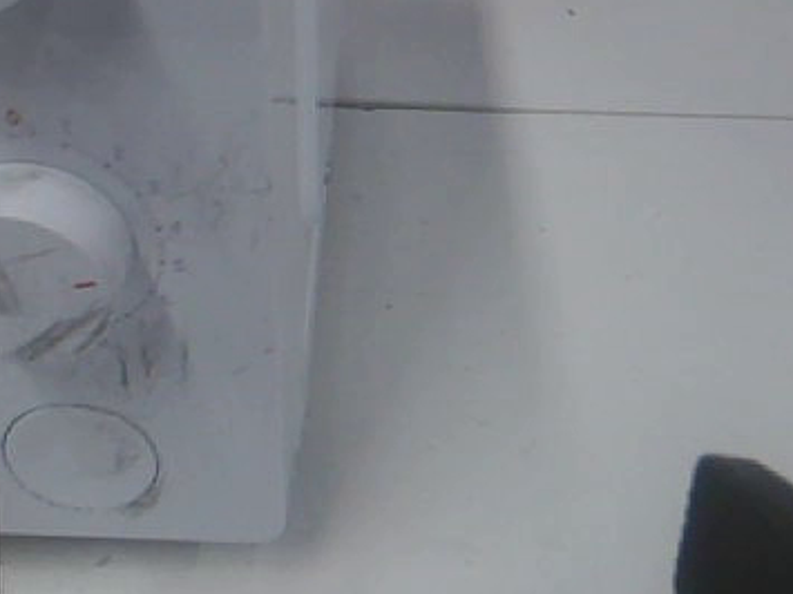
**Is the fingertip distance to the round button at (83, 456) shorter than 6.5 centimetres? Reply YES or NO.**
NO.

